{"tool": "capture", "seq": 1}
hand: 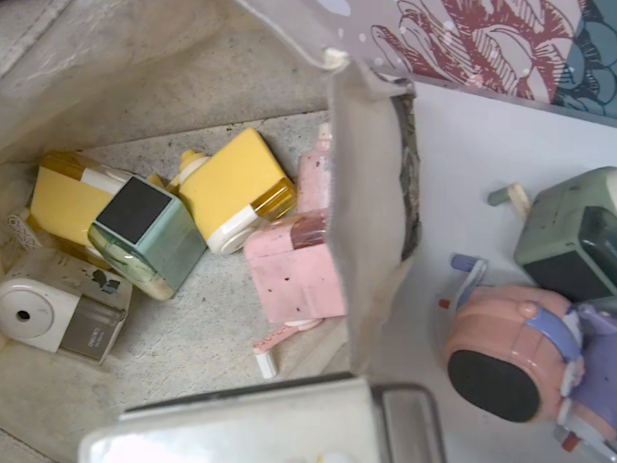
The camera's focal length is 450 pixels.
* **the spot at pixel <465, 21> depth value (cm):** 51
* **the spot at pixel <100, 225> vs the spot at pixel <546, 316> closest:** spot at pixel <546, 316>
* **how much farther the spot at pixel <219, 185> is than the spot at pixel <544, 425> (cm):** 7
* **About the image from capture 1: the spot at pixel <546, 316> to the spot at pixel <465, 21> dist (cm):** 36
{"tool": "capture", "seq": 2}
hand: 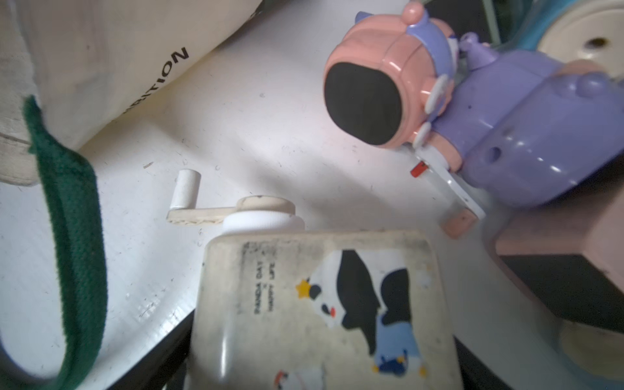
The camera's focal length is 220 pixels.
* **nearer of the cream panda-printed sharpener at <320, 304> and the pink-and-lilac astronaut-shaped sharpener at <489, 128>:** cream panda-printed sharpener
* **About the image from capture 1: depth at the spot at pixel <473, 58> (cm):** 53
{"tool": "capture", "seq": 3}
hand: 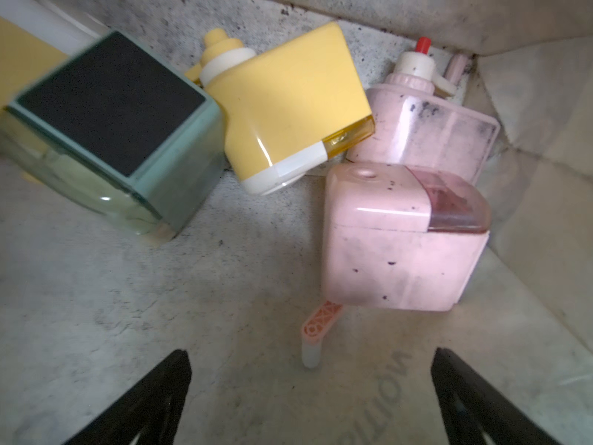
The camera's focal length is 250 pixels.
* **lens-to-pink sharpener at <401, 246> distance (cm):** 12
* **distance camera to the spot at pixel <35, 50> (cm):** 10
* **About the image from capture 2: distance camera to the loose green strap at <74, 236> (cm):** 10
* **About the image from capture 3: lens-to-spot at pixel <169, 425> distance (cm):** 9
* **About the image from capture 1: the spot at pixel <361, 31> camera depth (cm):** 59
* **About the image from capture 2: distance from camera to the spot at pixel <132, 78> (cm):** 13
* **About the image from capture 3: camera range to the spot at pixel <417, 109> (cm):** 15
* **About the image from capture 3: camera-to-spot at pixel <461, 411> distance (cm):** 8
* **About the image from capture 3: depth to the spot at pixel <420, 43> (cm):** 15
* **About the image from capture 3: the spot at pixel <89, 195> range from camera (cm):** 9
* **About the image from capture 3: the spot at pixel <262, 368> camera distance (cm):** 14
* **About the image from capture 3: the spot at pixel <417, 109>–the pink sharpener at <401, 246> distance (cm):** 8
